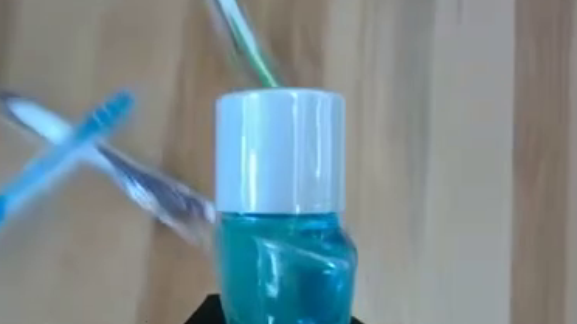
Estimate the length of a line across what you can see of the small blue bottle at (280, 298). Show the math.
Actual size ≈ 2.1 cm
Edges: (222, 298), (351, 298)
Size in the image = 351 − 222 = 129 px
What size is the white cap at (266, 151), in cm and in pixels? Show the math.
Actual size ≈ 2.2 cm
Edges: (216, 151), (343, 151)
Size in the image = 343 − 216 = 127 px
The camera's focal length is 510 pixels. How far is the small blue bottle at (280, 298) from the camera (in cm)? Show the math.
Distance from the camera = focal length × actual size ÷ size in the image = 510 × 2.1 ÷ 129 = 8.3 cm
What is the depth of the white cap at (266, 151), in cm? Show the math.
Distance from the camera = focal length × actual size ÷ size in the image = 510 × 2.2 ÷ 127 = 8.8 cm
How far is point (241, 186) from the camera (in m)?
0.082
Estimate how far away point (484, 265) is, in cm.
24.2
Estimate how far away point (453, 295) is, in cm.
23.9
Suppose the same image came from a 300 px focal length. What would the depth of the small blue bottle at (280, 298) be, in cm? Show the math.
Distance from the camera = focal length × actual size ÷ size in the image = 300 × 2.1 ÷ 129 = 4.9 cm
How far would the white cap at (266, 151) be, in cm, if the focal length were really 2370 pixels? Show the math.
Distance from the camera = focal length × actual size ÷ size in the image = 2370 × 2.2 ÷ 127 = 41.1 cm
